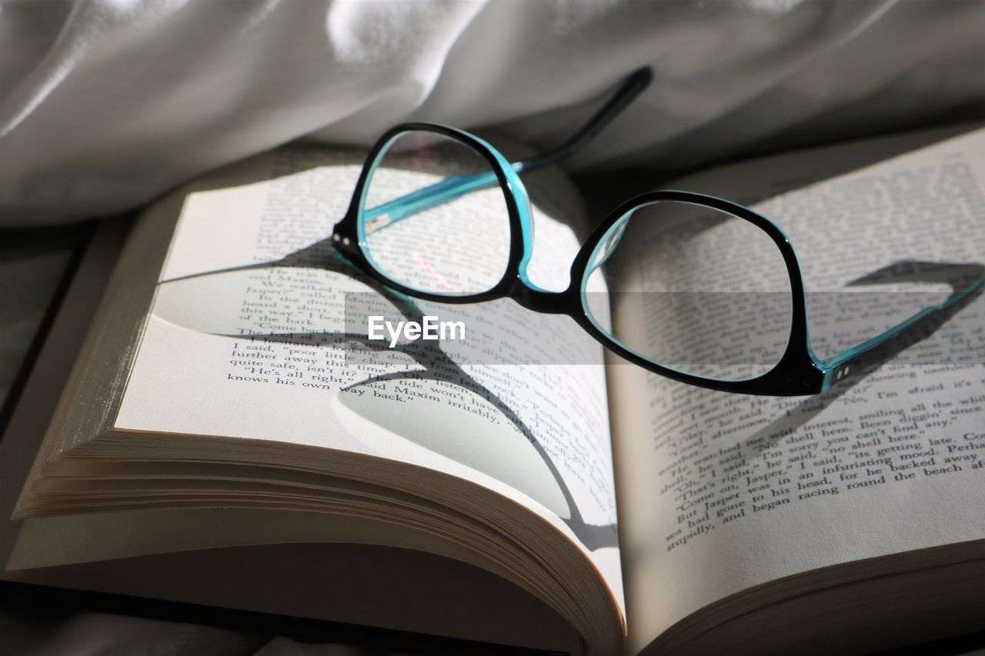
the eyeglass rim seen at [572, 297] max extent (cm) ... 13.1
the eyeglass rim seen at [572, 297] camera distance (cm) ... 31.7
